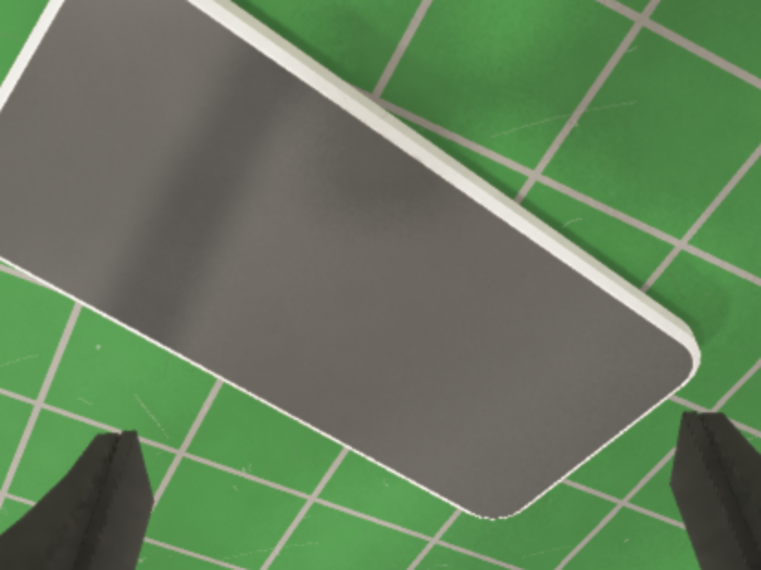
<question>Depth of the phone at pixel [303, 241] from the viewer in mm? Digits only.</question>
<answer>183</answer>
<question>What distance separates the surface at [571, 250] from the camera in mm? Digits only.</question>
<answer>187</answer>
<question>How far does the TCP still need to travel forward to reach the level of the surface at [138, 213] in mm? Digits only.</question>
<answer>79</answer>
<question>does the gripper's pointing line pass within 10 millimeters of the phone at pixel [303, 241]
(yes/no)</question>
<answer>No</answer>
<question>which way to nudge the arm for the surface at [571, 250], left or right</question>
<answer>right</answer>
